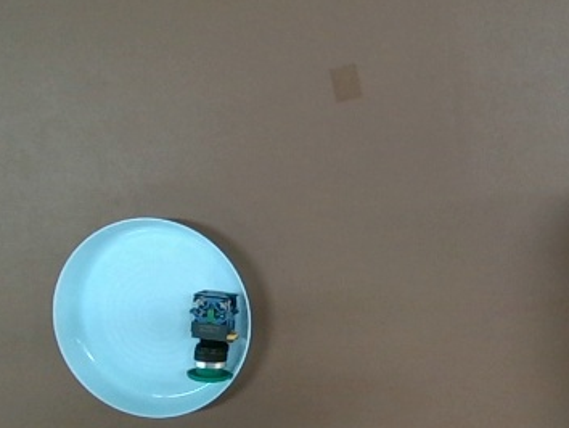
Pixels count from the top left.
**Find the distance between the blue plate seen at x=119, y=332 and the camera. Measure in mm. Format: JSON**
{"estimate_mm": 608}

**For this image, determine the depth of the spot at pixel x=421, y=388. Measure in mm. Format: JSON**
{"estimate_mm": 548}

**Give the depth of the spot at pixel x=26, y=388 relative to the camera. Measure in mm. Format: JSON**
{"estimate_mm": 636}

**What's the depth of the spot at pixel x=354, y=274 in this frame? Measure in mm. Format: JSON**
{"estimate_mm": 556}

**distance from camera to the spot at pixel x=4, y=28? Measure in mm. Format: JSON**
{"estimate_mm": 617}

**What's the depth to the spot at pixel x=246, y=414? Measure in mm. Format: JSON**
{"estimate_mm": 587}

